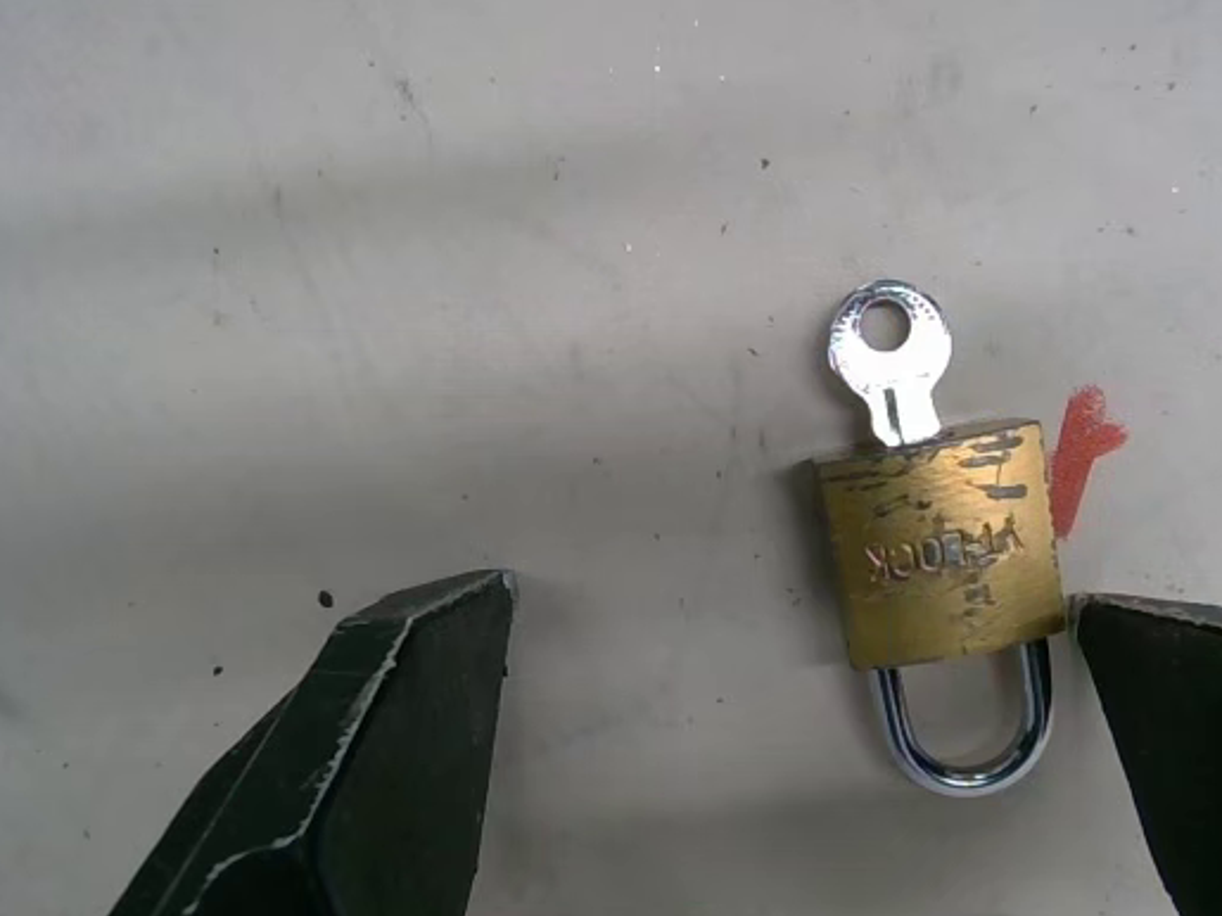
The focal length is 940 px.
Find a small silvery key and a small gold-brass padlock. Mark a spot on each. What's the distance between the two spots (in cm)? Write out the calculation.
Small silvery key: pixel (890, 361), depth ≈ 10.3 cm
Small gold-brass padlock: pixel (943, 544), depth ≈ 9.7 cm
Difference across the image ≈ 2.1 cm
Depth difference = 10.3 − 9.7 = 0.6 cm
Total distance = √(difference across the image² + depth difference²) = √(2.1² + 0.6²) = 2.2 cm
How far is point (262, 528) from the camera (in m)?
0.11
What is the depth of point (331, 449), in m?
0.11
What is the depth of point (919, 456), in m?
0.10
